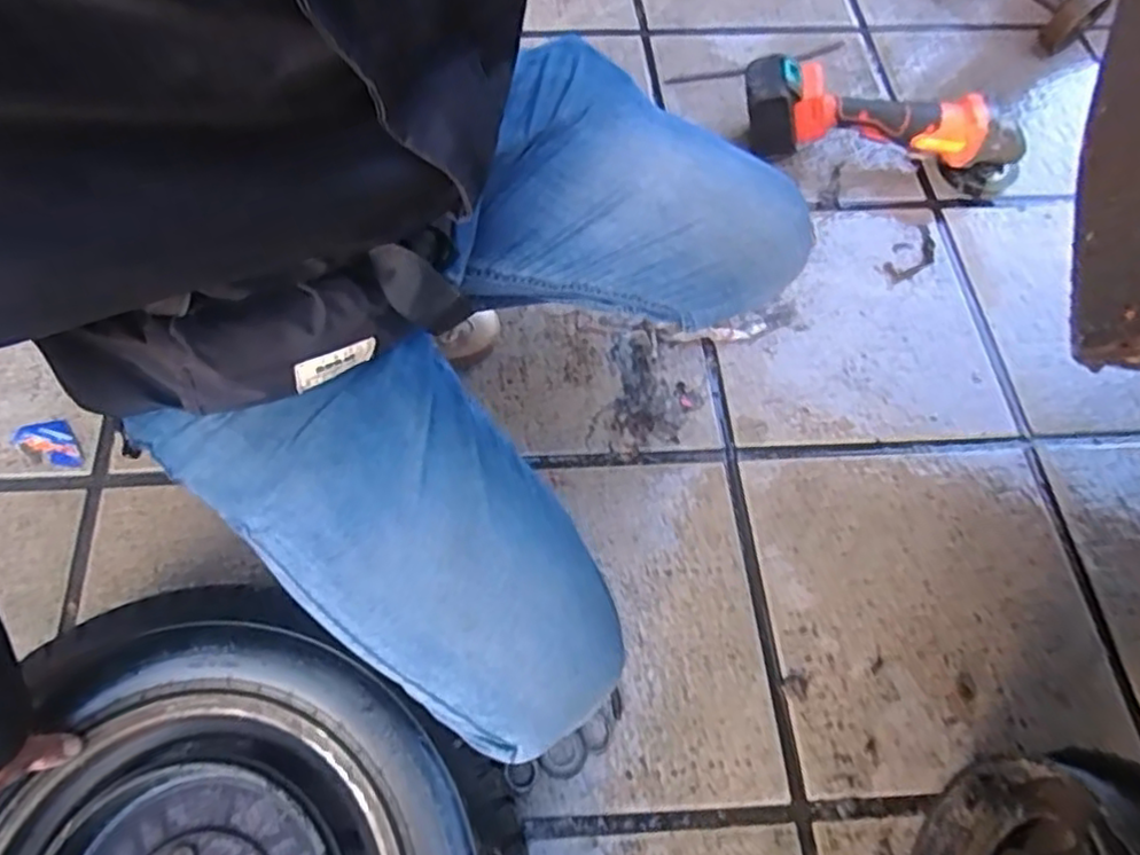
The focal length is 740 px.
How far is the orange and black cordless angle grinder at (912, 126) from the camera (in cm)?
92.3
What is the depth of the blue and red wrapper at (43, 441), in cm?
77.1
